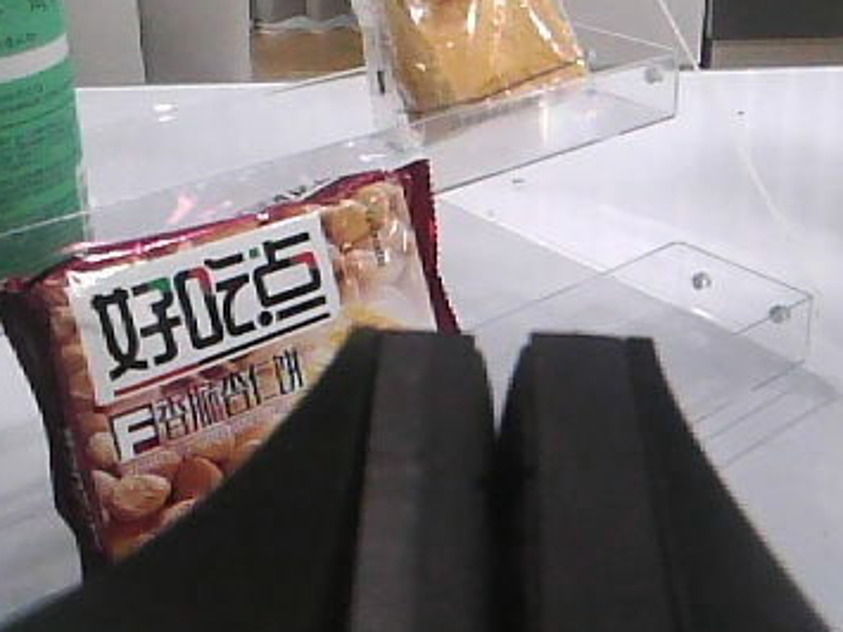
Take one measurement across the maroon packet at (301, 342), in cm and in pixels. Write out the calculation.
Physical span: about 13.4 cm
Edge pixels: (43, 423), (444, 298)
Span in the image = sqrt((444 - 43)^2 + (423 - 298)^2) = 420 px
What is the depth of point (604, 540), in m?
0.082
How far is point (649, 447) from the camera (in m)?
0.095
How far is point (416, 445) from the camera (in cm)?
9.5
